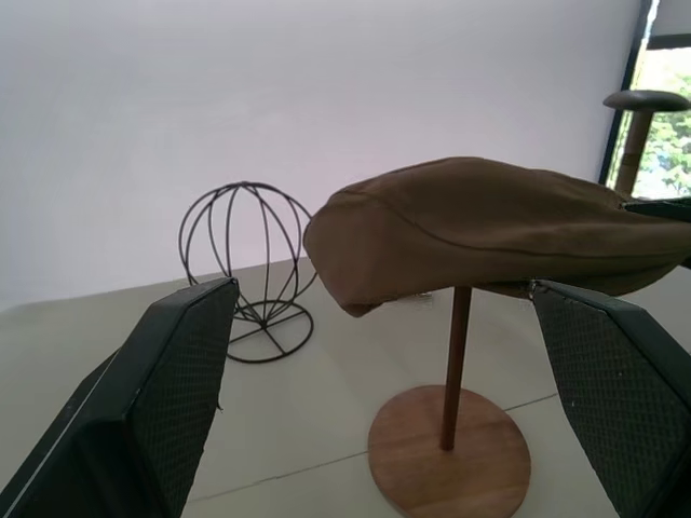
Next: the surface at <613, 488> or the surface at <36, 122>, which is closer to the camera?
The surface at <613, 488>
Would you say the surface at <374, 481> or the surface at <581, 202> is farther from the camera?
The surface at <374, 481>
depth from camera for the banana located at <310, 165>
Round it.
Can't see any banana
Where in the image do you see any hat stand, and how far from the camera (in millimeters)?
<452, 431>, 375 mm
